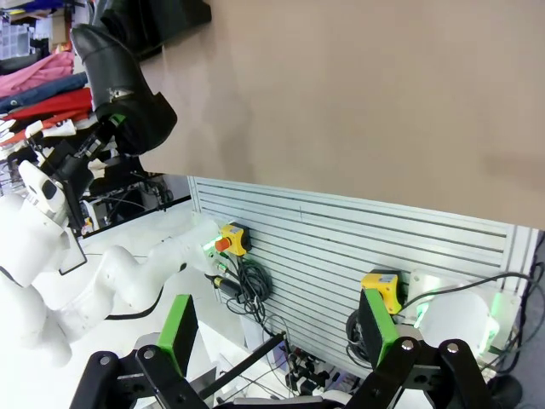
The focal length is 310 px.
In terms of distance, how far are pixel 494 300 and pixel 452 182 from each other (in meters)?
0.29

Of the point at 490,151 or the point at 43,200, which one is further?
the point at 43,200

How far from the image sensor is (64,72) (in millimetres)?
1557

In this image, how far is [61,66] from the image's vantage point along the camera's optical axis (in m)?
1.53

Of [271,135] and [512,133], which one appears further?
[271,135]

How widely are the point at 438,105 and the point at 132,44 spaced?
60.3 centimetres

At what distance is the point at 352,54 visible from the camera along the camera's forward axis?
15.29 inches

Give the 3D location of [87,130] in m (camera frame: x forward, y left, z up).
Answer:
(1.693, 1.186, 0.501)

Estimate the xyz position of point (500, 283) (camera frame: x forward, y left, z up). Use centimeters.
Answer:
(45.1, -42.4, -13.8)

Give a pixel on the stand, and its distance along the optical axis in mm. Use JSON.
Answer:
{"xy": [166, 21], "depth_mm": 541}

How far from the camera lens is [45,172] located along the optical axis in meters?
0.39

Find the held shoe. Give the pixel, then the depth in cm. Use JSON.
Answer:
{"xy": [111, 72], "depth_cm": 41.3}

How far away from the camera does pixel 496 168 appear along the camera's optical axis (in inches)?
12.12

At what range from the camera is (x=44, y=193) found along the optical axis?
14.31 inches

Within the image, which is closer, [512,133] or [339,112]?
[512,133]

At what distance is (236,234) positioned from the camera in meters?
0.91

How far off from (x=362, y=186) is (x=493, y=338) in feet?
1.37

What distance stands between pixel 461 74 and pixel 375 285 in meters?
0.44

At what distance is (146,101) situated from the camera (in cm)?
45.3
